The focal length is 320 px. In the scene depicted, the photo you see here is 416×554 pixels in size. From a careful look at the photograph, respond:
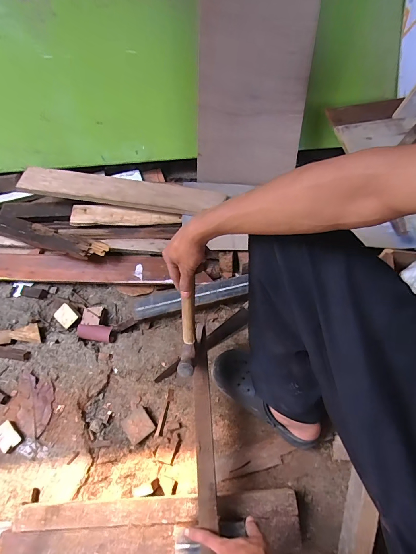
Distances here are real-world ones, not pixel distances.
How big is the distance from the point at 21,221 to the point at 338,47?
3.948ft

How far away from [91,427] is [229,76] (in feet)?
3.27

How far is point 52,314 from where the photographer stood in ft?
2.97

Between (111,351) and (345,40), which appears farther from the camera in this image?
(345,40)

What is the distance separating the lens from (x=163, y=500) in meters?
0.62

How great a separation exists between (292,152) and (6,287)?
39.71 inches

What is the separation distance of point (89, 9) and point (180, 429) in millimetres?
1143

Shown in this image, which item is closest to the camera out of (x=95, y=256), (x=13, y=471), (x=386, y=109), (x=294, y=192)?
(x=294, y=192)

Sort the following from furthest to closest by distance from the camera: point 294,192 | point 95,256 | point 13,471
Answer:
point 95,256, point 13,471, point 294,192

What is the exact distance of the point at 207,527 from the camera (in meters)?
0.52

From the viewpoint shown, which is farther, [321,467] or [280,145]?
[280,145]

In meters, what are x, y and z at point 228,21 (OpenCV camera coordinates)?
(0.057, -0.705, 0.878)

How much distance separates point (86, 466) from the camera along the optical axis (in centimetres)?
70.3

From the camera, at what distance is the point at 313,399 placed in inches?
23.25

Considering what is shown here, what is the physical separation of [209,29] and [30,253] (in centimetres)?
80.5

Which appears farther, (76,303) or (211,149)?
(211,149)

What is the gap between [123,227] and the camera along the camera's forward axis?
951mm

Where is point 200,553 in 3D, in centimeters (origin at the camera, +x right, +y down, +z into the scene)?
(-1.3, 47.8, 55.0)

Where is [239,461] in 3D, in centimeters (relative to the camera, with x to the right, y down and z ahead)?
(6.7, 39.7, 68.6)

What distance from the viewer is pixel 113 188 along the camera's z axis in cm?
97.2

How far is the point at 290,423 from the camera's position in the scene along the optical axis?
654 millimetres

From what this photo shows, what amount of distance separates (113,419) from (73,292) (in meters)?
0.38

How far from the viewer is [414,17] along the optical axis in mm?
1125
